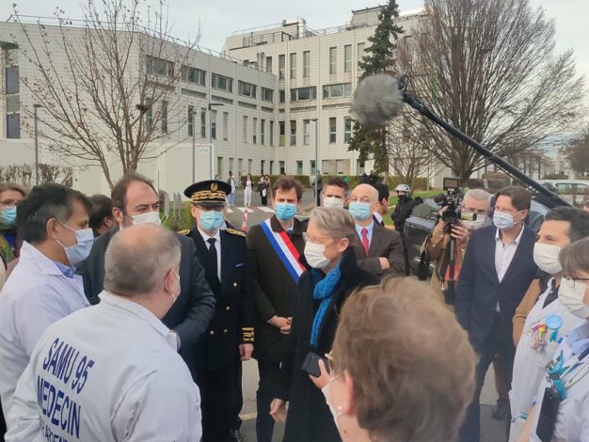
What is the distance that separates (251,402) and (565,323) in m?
3.22

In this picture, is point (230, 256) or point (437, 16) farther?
point (437, 16)

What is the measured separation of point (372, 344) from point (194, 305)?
2.12 meters

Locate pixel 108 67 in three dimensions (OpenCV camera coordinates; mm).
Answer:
(-5583, -4624, 15308)

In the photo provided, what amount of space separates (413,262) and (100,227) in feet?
21.7

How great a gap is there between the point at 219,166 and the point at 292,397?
52254mm

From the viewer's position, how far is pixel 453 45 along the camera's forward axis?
19.1 metres

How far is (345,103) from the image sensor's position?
193 feet

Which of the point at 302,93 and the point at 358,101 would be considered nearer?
the point at 358,101

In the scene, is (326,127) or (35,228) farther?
(326,127)

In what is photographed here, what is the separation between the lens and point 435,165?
26.1 meters

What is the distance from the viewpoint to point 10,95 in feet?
135

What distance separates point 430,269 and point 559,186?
19823mm

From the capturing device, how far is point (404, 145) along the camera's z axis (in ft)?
80.9

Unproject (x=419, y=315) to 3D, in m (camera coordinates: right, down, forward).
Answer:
(0.31, 0.24, 1.30)

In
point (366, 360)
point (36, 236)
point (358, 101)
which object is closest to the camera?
point (366, 360)

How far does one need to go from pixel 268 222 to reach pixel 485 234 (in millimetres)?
1797

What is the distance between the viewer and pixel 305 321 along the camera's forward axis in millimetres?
2865

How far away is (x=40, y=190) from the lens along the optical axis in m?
2.69

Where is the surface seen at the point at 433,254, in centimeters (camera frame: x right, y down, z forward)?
(135, 32, 501)

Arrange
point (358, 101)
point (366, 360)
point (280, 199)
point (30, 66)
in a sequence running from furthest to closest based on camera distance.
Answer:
point (30, 66) → point (280, 199) → point (358, 101) → point (366, 360)

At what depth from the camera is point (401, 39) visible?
22333 mm

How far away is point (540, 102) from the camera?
781 inches
